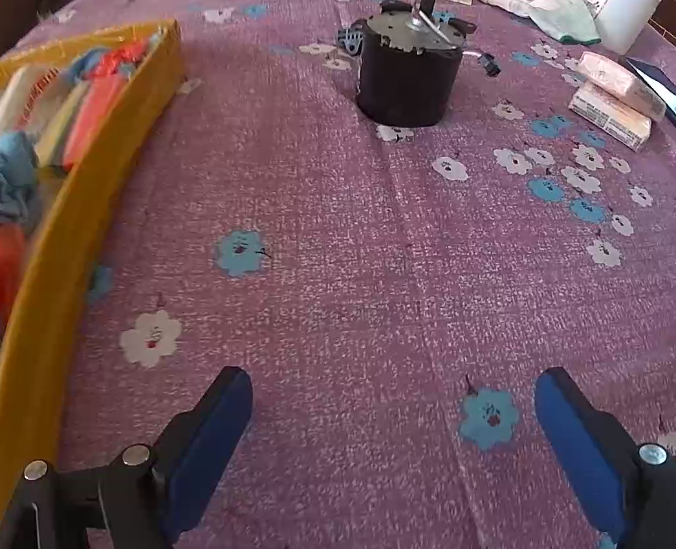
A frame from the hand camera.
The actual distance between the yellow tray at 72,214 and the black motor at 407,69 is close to 0.171 meters.
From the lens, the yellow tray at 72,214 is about 0.130 meters away.
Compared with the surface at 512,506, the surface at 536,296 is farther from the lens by 0.047 meters.
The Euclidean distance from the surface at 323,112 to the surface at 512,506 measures 0.217 meters.
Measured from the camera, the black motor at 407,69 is 0.184 meters away.
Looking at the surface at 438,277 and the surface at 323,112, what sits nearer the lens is the surface at 438,277.
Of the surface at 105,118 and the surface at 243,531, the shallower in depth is the surface at 243,531.
